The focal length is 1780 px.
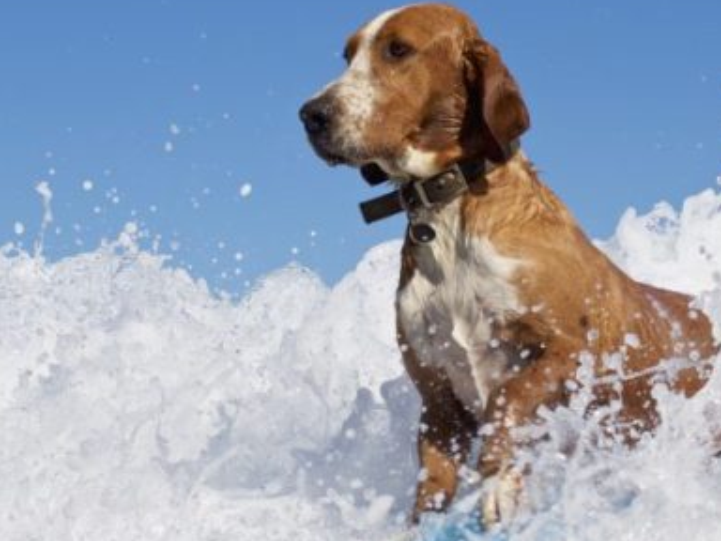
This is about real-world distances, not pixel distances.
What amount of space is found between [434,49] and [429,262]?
698mm

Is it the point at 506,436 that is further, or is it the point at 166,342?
the point at 166,342

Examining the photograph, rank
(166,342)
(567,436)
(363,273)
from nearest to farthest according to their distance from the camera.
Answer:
1. (567,436)
2. (166,342)
3. (363,273)

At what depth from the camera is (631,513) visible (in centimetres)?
499

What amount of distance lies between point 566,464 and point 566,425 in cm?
17

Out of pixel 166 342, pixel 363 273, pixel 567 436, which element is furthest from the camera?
pixel 363 273

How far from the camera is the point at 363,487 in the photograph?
6816 mm

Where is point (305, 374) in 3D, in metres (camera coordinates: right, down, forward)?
(-0.25, 0.47, 8.03)

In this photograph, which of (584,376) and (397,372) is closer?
(584,376)

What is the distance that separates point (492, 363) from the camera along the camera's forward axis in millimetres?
5863

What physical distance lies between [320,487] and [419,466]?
57 cm

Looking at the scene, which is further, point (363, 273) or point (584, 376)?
point (363, 273)

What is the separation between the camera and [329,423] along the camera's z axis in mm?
7534

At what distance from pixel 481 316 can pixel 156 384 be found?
7.56 feet

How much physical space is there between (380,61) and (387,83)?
93 mm

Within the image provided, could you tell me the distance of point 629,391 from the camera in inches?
229

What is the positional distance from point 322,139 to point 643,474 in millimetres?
1525

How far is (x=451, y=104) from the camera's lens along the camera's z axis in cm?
589

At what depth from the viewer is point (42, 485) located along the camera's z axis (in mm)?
5900

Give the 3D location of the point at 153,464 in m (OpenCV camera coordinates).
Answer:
(-0.70, 0.66, 6.08)

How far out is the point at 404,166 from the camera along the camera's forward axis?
5.88 meters

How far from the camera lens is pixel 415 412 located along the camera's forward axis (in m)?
7.06

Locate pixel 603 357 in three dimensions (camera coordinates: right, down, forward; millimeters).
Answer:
(795, 285, 5790)
